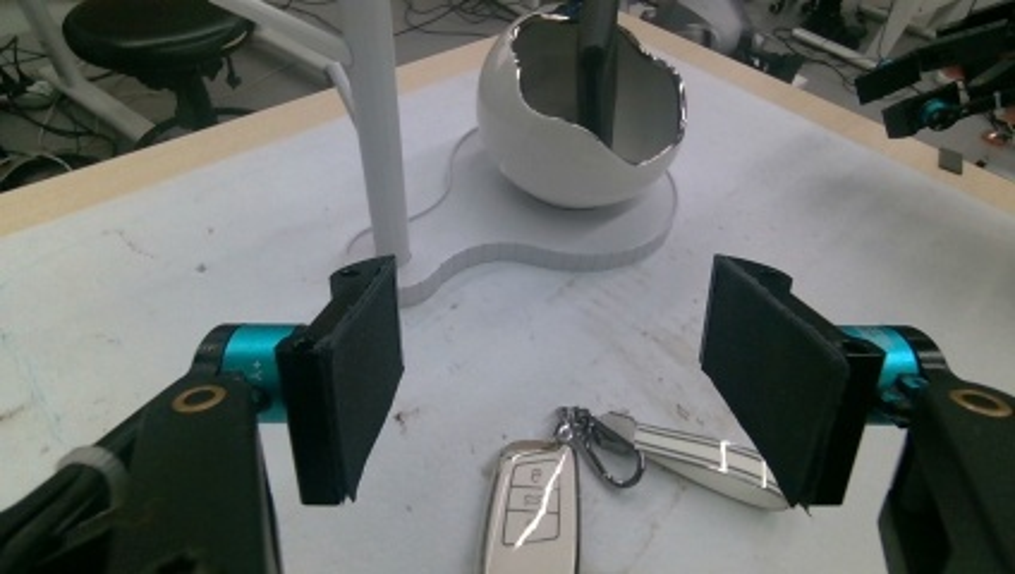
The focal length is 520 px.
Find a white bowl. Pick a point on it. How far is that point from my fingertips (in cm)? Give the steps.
Where the fingertips would meet: at (552, 321), depth ~ 11.4 cm
White bowl: at (580, 173), depth ~ 29.7 cm
Forward = object depth - fingertip depth = 29.7 - 11.4 = 18.3 cm
Right of the fingertips ~ 3.2 cm
Down from the fingertips ~ -7.3 cm
Total distance = sqrt(forward**2 + right**2 + down**2) = sqrt(18.3**2 + 3.2**2 + (-7.3)**2) = 20.0 cm
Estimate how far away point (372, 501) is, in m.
0.224
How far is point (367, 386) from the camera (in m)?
0.087
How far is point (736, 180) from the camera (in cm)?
42.3
